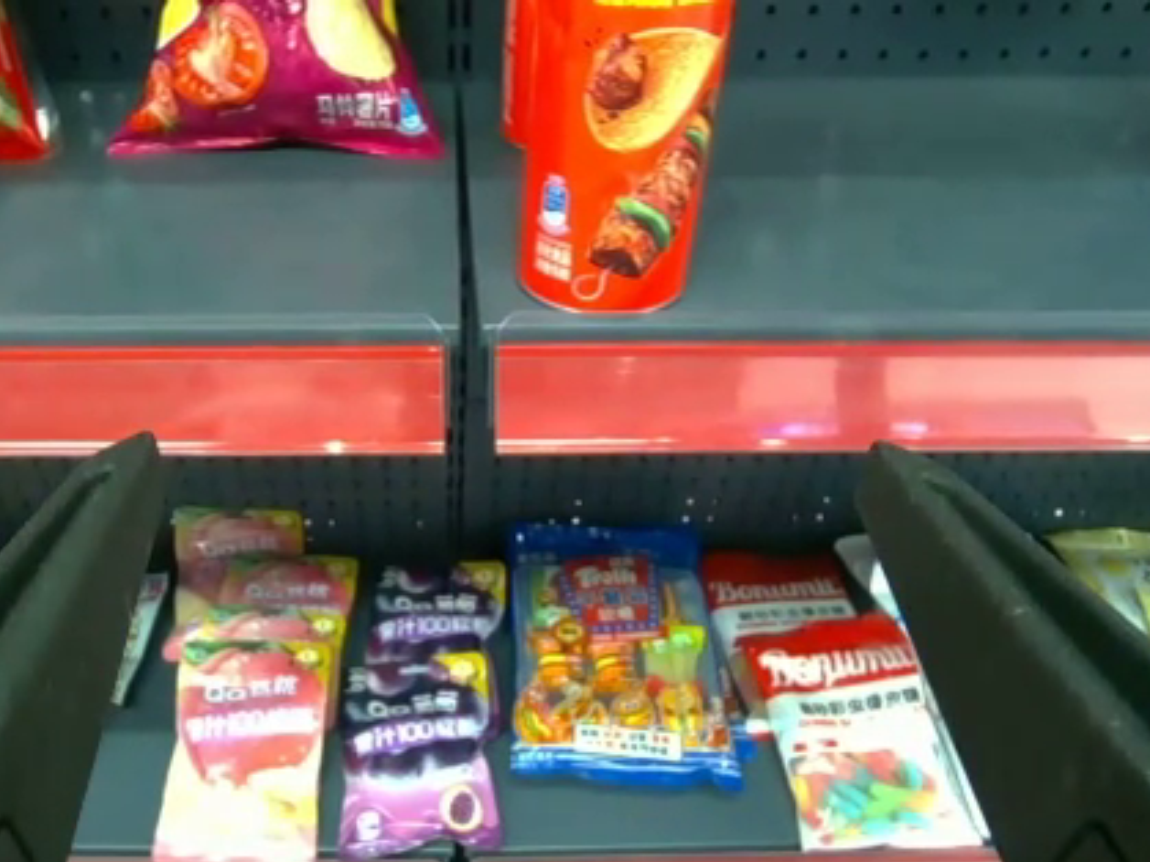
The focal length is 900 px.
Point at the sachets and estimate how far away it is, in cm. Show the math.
Pixel: (396, 701)
Endpoints: (343, 709), (494, 712)
Apparent size = √((494 - 343)² + (712 - 709)²) = 151 px
Actual size ≈ 11.4 cm
Depth = focal length · actual size / apparent size = 900 · 11.4 / 151 = 67.9 cm
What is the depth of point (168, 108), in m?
0.445
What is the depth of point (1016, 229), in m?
0.390
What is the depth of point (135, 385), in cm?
32.6
